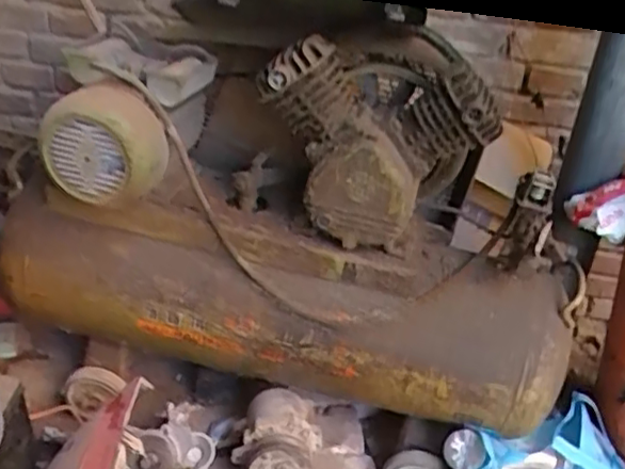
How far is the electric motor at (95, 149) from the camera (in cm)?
92.4
